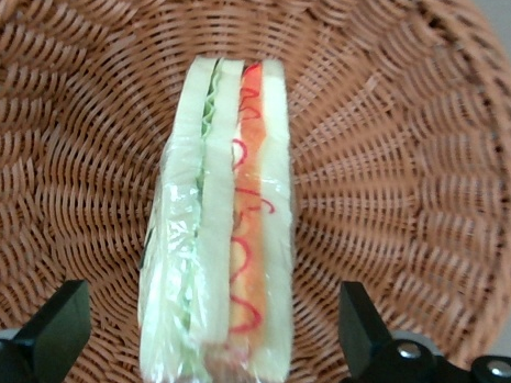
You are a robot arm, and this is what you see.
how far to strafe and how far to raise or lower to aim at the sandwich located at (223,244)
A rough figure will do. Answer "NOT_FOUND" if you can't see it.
0 centimeters to the right, 2 centimeters up
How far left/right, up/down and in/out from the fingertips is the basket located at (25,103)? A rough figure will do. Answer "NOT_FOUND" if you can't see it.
10 centimeters to the left, 7 centimeters up, 7 centimeters forward
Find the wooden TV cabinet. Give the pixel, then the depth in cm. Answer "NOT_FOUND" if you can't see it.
NOT_FOUND
